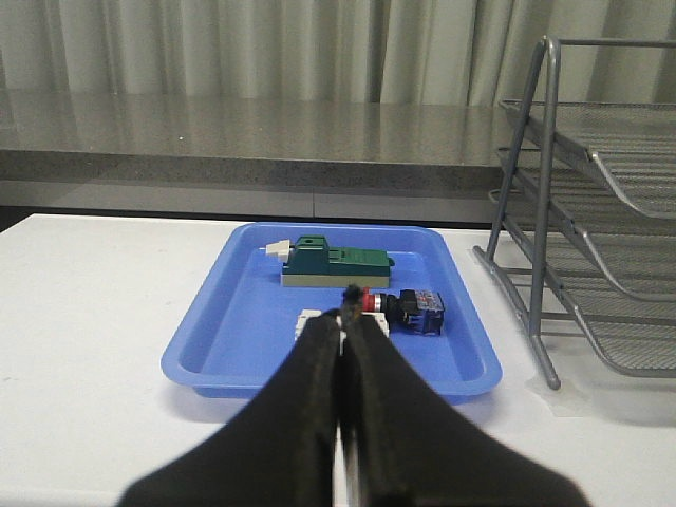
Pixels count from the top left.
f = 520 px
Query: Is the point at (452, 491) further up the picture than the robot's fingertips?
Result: no
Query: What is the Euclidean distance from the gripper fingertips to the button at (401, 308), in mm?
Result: approx 368 millimeters
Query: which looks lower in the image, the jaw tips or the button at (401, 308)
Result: the jaw tips
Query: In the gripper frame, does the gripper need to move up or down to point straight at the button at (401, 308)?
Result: down
